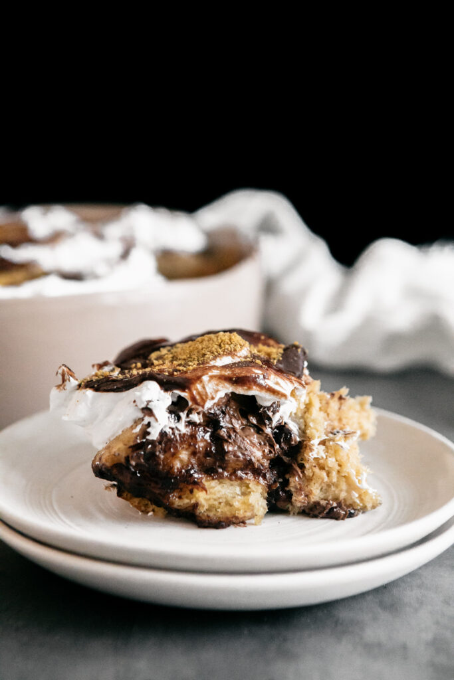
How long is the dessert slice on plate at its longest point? 10.5 cm
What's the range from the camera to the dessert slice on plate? 36.8 cm
